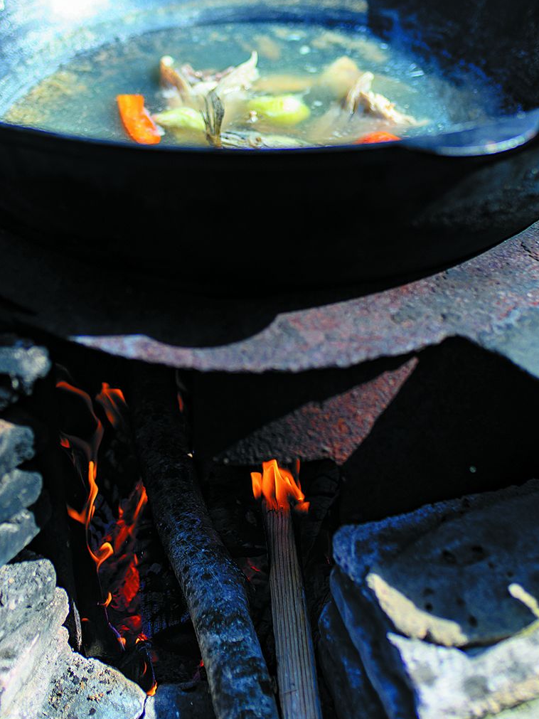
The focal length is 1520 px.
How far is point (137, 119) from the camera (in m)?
1.113
